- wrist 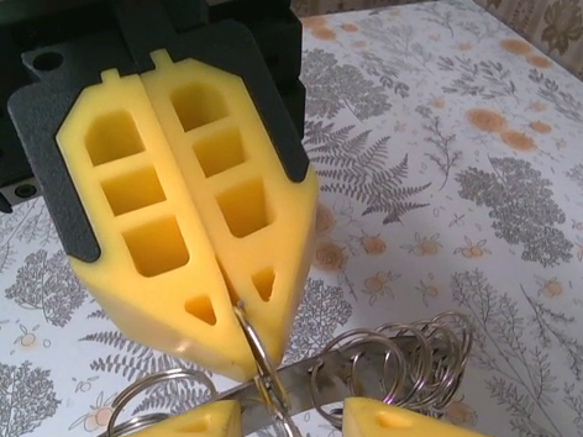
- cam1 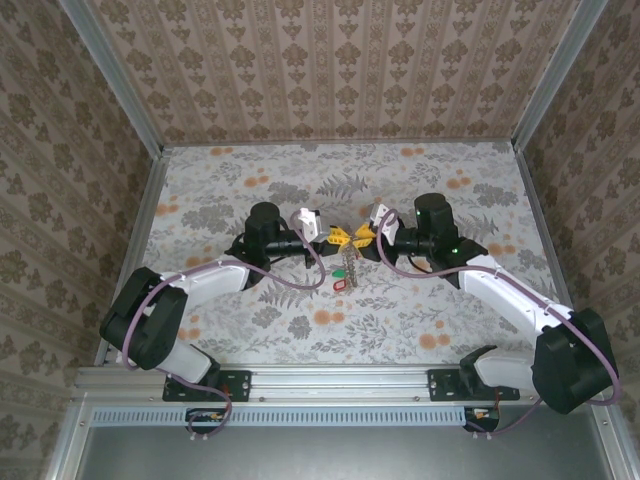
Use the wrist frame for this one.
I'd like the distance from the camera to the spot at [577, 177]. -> Close to 449 mm.
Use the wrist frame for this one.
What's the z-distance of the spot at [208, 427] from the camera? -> Maybe 77 mm.
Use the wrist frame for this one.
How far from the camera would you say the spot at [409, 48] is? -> Looks like 609 mm.
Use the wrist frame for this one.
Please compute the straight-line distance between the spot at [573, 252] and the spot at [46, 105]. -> I'd say 402 mm.
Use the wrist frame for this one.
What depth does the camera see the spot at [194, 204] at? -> About 94 mm from the camera.
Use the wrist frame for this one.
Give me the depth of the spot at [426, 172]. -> It's about 448 mm away.
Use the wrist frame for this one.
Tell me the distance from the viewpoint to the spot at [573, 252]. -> About 385 mm from the camera.
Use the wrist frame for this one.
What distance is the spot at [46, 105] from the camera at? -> Depth: 96 mm.
